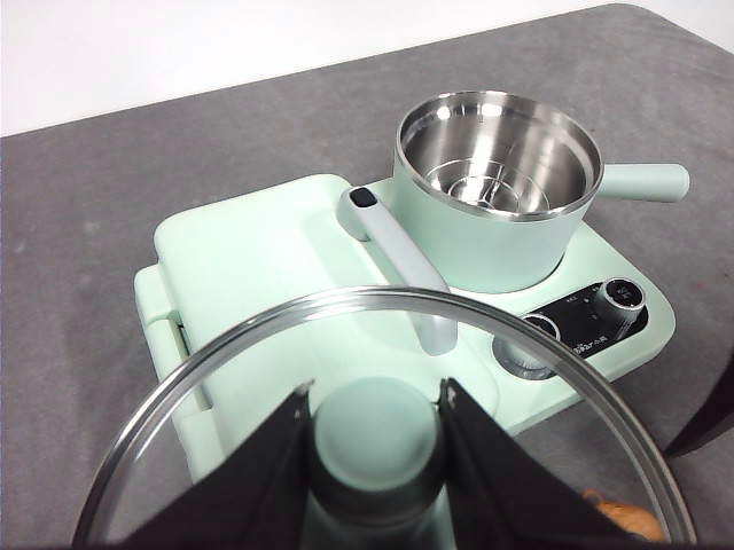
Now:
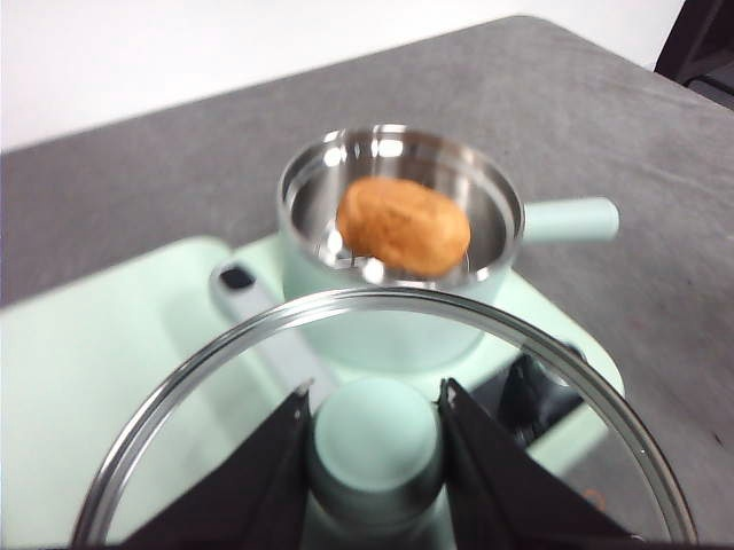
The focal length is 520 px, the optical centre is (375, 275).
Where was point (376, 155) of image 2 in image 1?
[479, 114]
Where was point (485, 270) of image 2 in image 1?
[562, 210]
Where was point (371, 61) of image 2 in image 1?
[470, 40]
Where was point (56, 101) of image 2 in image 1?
[204, 62]
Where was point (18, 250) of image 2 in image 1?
[174, 180]
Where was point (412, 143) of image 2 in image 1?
[509, 108]
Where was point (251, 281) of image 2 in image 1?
[375, 200]
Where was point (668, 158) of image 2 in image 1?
out of view
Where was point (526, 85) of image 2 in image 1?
[619, 69]
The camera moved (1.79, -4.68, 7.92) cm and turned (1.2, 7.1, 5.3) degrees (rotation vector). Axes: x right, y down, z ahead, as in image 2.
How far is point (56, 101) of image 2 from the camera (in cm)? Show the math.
Same point in image 1: (204, 62)
Lens distortion: small
Without the rotation = (204, 62) rotated by (-1.2, -7.1, -5.3) degrees = (111, 84)
Disparity in x = 111 - 56 = 55 px
Pixels from centre = 111 - 375 = -264 px
Depth = (focal length × move right - pixels from centre × move ahead) / disparity = (520 × 1.79 - (-264) × 7.92) / 55 = (930.8 - (-2090.88)) / 55 = 3021.68 / 55 = 54.9 cm
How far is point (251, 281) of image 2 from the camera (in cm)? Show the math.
Same point in image 1: (375, 200)
Lens distortion: small
Without the rotation = (375, 200) rotated by (-1.2, -7.1, -5.3) degrees = (304, 214)
Disparity in y = 214 - 281 = -67 px
Pixels from centre = 214 - 275 = -61 px
Depth = (focal length × move down - pixels from centre × move ahead) / disparity = (520 × (-4.68) - (-61) × 7.92) / (-67) = (-2433.6 - (-483.12)) / (-67) = -1950.48 / (-67) = 29.1 cm
